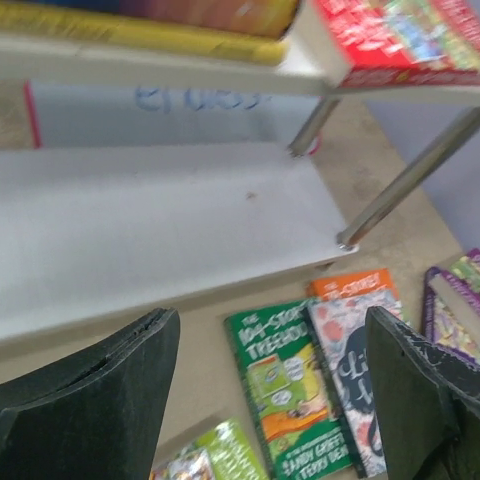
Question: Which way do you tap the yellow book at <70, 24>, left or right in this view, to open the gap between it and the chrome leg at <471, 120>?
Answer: left

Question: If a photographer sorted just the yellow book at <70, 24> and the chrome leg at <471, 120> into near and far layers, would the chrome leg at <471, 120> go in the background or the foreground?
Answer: the background

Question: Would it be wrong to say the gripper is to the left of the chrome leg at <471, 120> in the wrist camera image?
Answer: no

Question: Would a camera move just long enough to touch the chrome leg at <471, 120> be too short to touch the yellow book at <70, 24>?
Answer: no

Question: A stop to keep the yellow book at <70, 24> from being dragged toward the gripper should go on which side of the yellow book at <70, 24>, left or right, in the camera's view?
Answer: right

